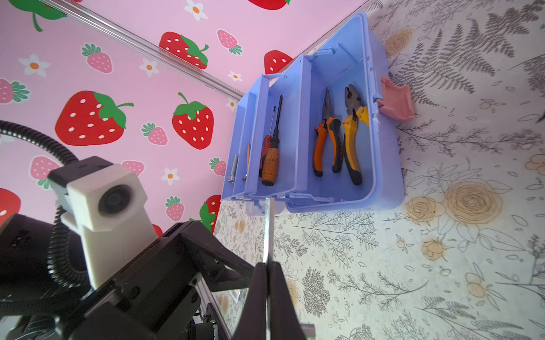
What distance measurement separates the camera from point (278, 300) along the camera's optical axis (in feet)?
0.225

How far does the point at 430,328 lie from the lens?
185 millimetres

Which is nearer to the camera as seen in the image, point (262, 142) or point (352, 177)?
point (352, 177)

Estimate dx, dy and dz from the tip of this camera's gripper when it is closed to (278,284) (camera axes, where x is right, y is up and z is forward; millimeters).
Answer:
(4, 6, -18)

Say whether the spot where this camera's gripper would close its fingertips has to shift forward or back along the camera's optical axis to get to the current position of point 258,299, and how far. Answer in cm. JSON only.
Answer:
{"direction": "back", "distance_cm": 2.5}

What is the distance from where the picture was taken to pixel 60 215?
128 millimetres

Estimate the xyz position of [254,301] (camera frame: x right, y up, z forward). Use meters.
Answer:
(-0.006, -0.046, 0.069)

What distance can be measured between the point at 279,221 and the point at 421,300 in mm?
270

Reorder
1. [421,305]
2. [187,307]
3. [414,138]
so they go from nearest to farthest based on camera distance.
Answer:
[187,307] < [421,305] < [414,138]

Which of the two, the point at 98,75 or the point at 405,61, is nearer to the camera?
the point at 405,61

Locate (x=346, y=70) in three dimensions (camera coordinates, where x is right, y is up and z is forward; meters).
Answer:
(0.144, 0.167, 0.358)

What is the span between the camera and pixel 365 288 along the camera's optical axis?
243mm

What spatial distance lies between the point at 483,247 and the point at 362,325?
153 millimetres

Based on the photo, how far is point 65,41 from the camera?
0.609 metres

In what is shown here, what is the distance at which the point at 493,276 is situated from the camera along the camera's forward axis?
0.161m

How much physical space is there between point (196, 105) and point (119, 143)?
309 millimetres

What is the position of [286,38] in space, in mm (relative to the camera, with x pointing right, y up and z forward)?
(49, 340, 545)

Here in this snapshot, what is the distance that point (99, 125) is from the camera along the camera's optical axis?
0.649 m

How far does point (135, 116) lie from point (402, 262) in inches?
33.57

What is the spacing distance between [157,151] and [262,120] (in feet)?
1.853

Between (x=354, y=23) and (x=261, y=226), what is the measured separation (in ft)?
1.385

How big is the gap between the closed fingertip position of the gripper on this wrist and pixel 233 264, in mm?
59

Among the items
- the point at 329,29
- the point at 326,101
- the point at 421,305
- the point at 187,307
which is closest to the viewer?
the point at 187,307

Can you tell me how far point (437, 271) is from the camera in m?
0.191

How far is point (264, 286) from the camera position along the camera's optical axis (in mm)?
76

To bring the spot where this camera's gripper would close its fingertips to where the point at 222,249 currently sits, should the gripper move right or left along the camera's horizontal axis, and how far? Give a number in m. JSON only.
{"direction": "left", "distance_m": 0.037}

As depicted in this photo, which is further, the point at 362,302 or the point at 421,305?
the point at 362,302
